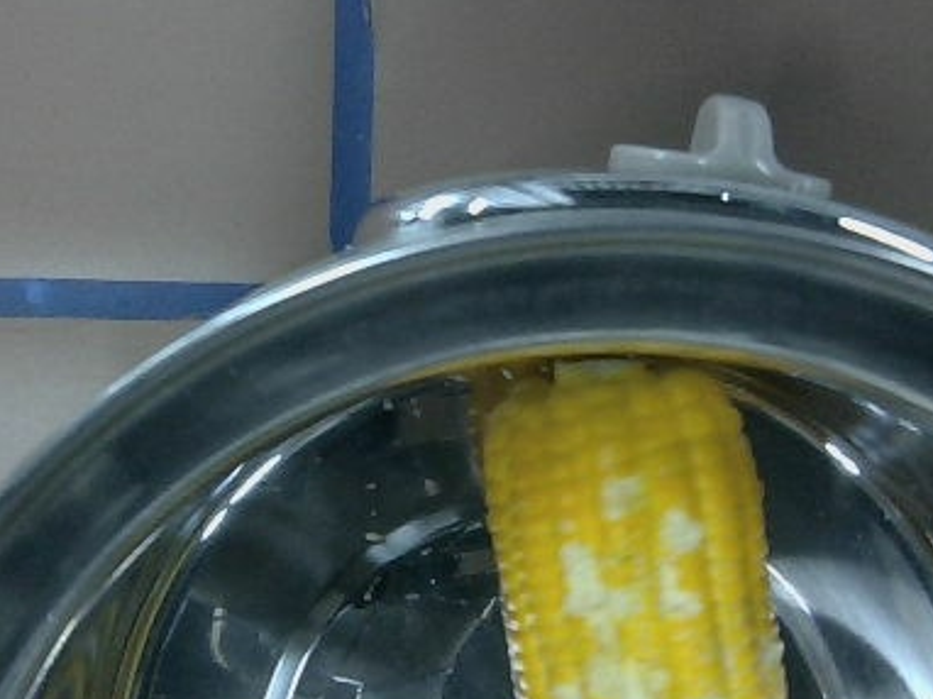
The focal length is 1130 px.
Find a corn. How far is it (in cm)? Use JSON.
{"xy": [624, 490], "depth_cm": 19.4}
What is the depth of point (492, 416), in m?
0.21
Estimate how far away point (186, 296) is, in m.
0.29
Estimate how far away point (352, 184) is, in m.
0.29
